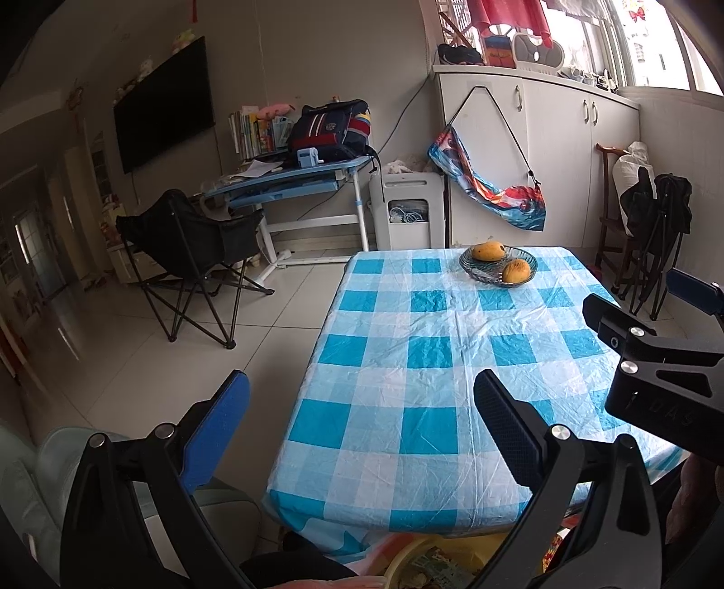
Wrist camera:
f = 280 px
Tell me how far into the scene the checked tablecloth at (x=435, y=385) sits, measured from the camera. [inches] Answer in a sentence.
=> Seen from the camera, the checked tablecloth at (x=435, y=385) lies at a depth of 11.3 inches.
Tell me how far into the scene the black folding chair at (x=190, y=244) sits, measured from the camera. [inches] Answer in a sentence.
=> Seen from the camera, the black folding chair at (x=190, y=244) lies at a depth of 33.1 inches.
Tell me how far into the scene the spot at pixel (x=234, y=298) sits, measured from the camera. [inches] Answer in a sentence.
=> Seen from the camera, the spot at pixel (x=234, y=298) lies at a depth of 54.8 inches.
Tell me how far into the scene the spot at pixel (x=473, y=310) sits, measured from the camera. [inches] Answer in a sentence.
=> Seen from the camera, the spot at pixel (x=473, y=310) lies at a depth of 15.2 inches.
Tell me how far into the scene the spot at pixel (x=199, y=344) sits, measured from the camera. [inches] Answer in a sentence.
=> Seen from the camera, the spot at pixel (x=199, y=344) lies at a depth of 43.2 inches.
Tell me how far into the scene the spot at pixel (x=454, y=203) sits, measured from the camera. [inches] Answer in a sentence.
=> Seen from the camera, the spot at pixel (x=454, y=203) lies at a depth of 48.5 inches.
